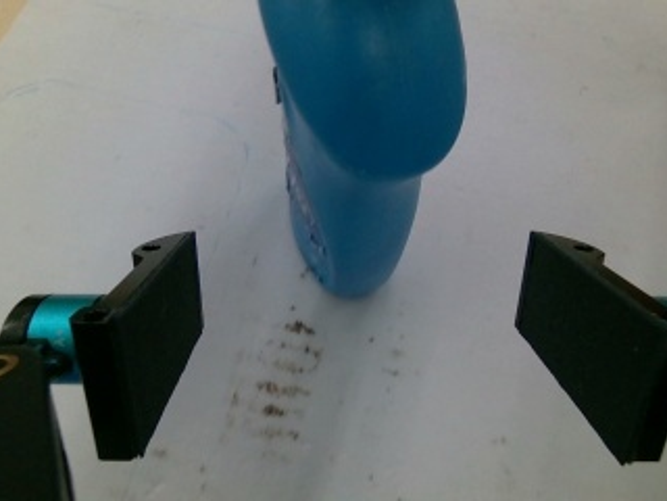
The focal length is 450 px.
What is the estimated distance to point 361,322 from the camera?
0.831 ft

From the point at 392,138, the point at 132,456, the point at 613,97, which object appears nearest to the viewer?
the point at 132,456

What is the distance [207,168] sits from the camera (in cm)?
28.3

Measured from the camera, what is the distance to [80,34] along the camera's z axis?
316mm

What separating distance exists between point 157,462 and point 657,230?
31.5 cm

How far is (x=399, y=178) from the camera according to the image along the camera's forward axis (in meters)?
0.13

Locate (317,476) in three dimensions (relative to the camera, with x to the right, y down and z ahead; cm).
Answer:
(-0.8, 11.4, 22.6)

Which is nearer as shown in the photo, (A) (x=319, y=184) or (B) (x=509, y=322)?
(A) (x=319, y=184)

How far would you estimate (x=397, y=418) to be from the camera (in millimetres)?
237

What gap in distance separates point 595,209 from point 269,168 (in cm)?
20.3

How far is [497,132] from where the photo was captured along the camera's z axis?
29.8 cm

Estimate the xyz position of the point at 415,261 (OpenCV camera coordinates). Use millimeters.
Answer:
(48, 7, 267)

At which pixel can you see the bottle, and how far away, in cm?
(359, 136), 12.4 cm

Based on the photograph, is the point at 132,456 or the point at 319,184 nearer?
the point at 132,456

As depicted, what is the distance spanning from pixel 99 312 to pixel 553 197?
0.911ft

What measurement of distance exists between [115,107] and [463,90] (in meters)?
0.25

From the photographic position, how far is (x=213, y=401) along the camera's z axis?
9.31 inches

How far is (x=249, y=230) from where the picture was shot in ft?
0.89
